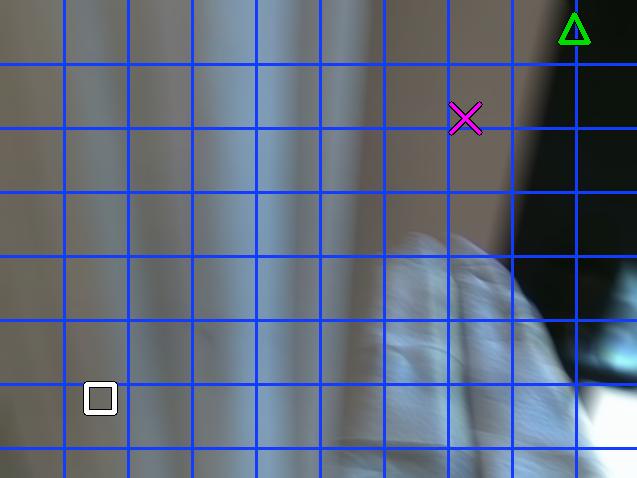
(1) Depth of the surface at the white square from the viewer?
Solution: From the look of it, the surface at the white square is 0.370 m from the camera.
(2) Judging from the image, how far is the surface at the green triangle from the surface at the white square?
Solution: The 3D distance between the surface at the green triangle and the surface at the white square comes to 0.355 m.
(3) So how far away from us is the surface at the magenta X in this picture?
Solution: The depth at the surface at the magenta X is 0.442 m.
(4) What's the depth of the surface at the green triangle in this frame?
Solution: The camera sees the surface at the green triangle at a depth of 0.456 m.
